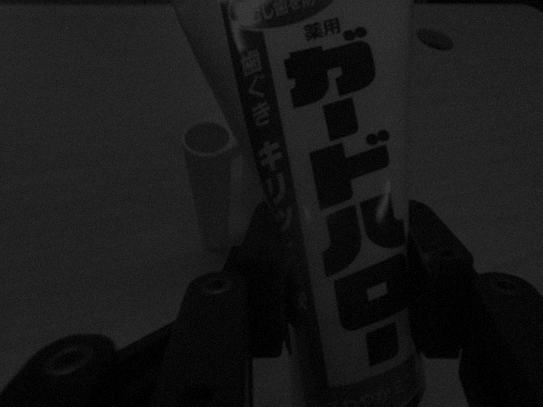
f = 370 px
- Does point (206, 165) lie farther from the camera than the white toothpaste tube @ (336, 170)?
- yes
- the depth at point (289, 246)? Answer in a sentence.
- That's 8.2 centimetres.
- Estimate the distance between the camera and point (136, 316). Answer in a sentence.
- I'd estimate 22.0 centimetres.
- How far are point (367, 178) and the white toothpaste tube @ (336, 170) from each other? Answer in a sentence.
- It's about 0.7 centimetres.
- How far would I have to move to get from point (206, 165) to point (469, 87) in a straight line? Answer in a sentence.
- I get 34.1 centimetres.
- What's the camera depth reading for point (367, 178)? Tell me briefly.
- 7.8 centimetres from the camera.
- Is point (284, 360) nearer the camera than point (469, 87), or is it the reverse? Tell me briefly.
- Point (284, 360), by the look of it.
